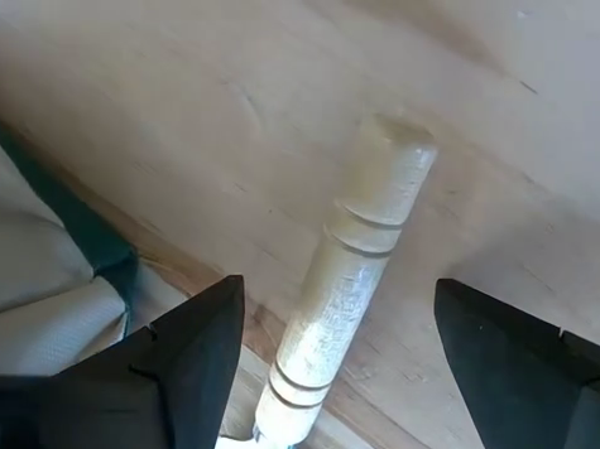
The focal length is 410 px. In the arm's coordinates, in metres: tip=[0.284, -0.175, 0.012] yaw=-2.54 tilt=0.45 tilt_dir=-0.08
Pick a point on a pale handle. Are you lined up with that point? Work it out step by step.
Pale handle: pixel (349, 284)
Where the gripper would land: (342, 301)
Gap right in the picture ≈ 0.005 m
Gap up in the picture ≈ 0.007 m
Picture right, in the arm's axes = (cos(yaw), sin(yaw)) = (cos(-2.54), sin(-2.54)) = (-0.824, -0.566)
Picture up, in the arm's axes = (-sin(yaw), cos(yaw)) = (0.566, -0.824)
Move = gap right × picture right + gap up × picture up = 0.005 × (-0.824, -0.566) + 0.007 × (0.566, -0.824) = (0.000, -0.009) m
New position = tip + move = (0.284, -0.175) + (0.000, -0.009) = (0.284, -0.184) m
Distance to move = √(0.000² + (-0.009)²) = 0.009 m
Lined up (within 0.02 m)? 0.009 < 0.02, so yes
